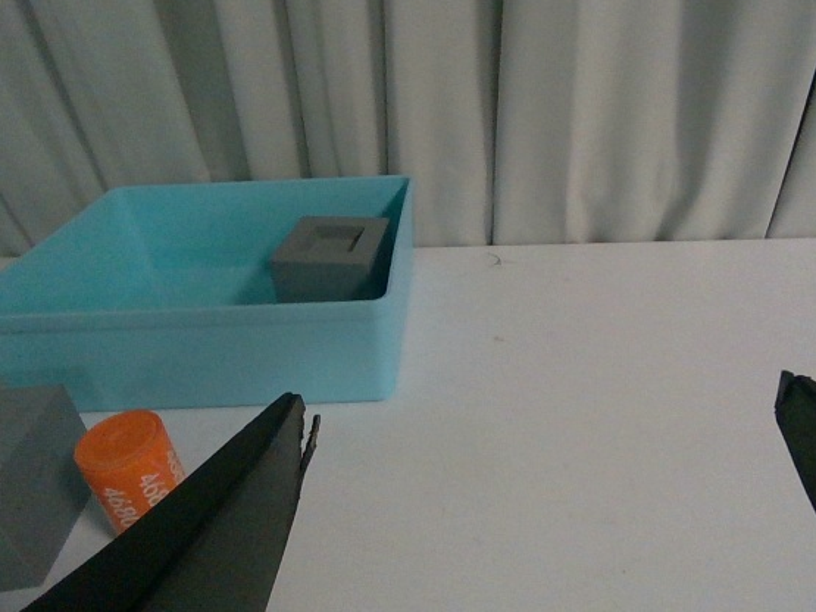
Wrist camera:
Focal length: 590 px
> alignment move for the orange cylinder at (125, 458) in inches? Round it.
Left: 8 inches and down: 7 inches.
> Estimate depth: the orange cylinder at (125, 458). I need it in inches. Round it.
Approximately 13 inches.
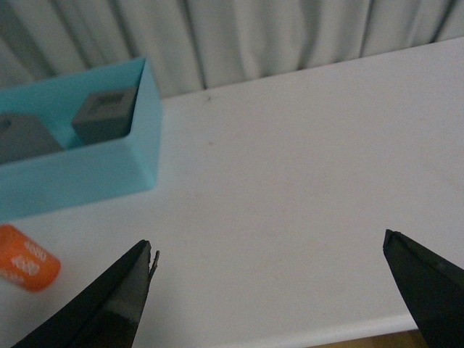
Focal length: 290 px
> alignment move for the orange cylinder at (27, 266) in inches? Round it.
Left: 9 inches and down: 7 inches.
> Estimate depth: the orange cylinder at (27, 266). I need it in inches. Round it.
Approximately 13 inches.
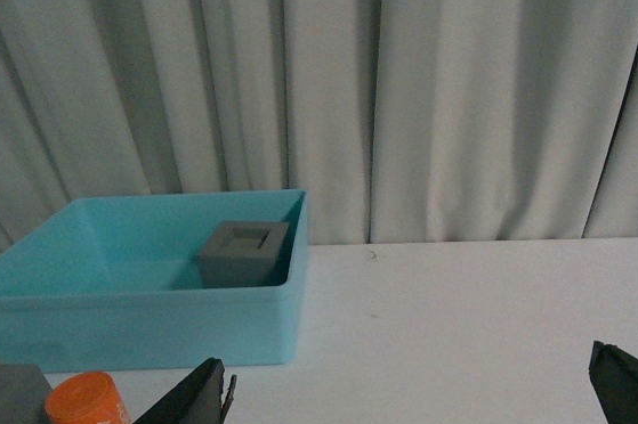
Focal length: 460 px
> alignment move for the orange cylinder at (85, 408) in inches? Round it.
Left: 8 inches and down: 7 inches.
> Estimate depth: the orange cylinder at (85, 408). I need it in inches. Round it.
Approximately 13 inches.
